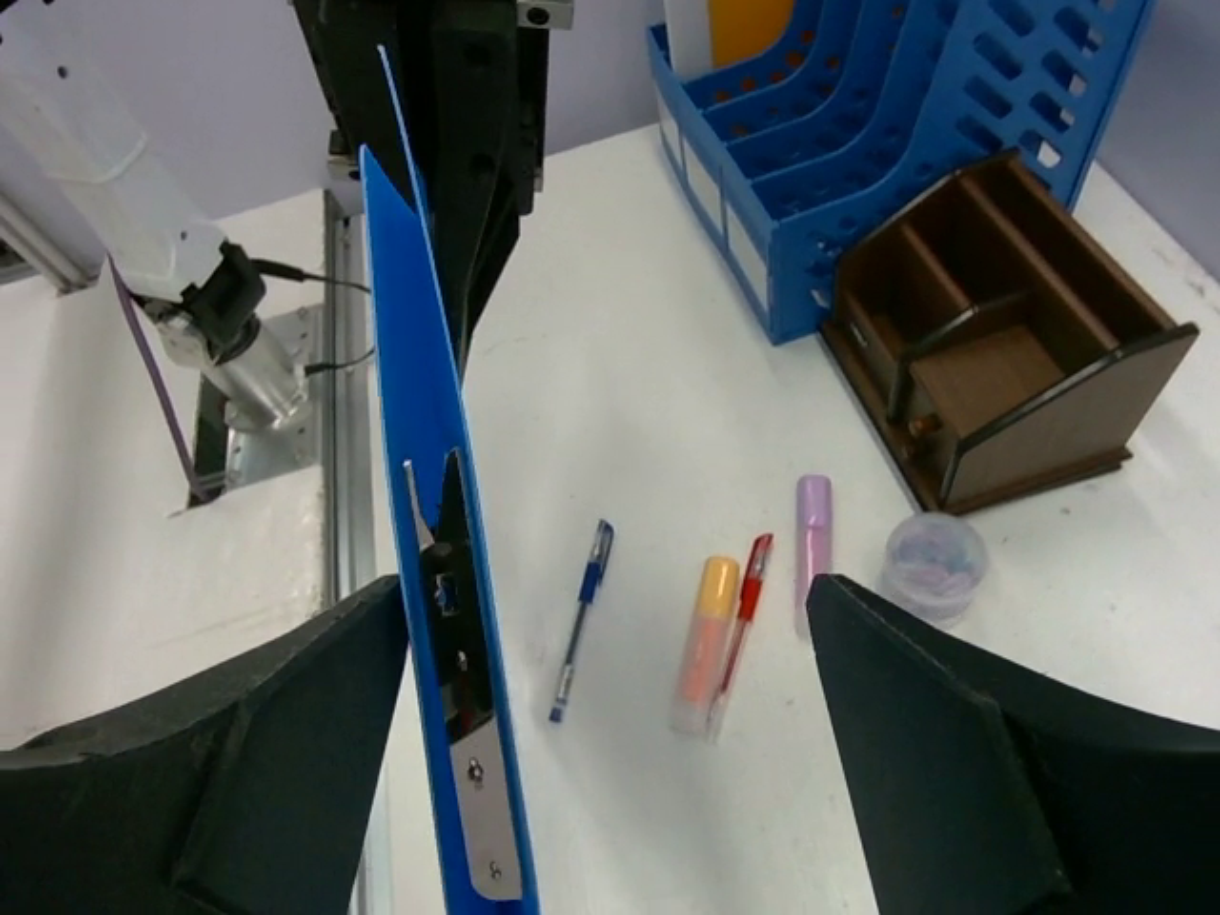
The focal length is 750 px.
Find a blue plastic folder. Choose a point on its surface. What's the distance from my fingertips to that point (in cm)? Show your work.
Where the fingertips would meet: at (609, 580), depth ≈ 14.9 cm
Blue plastic folder: at (426, 433), depth ≈ 13.8 cm
Forward = object depth − fingertip depth = 13.8 − 14.9 = -1.1 cm
Right of the fingertips ≈ -3.4 cm
Down from the fingertips ≈ -2.9 cm
Total distance = √(forward² + right² + down²) = √((-1.1)² + (-3.4)² + (-2.9)²) = 4.6 cm
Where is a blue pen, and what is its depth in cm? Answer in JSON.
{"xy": [599, 557], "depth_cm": 54.2}
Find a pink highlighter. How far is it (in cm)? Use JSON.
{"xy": [814, 513], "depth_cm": 52.0}
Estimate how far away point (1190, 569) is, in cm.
46.9
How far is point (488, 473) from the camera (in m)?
0.608
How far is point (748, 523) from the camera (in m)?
0.542
